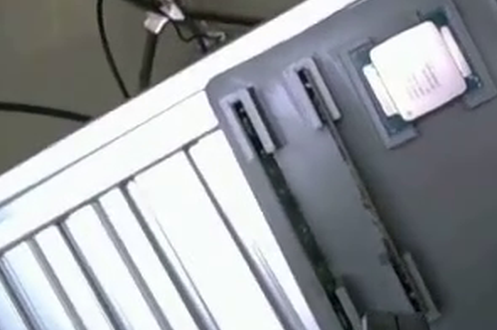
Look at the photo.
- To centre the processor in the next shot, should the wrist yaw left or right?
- right
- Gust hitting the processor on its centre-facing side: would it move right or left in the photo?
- right
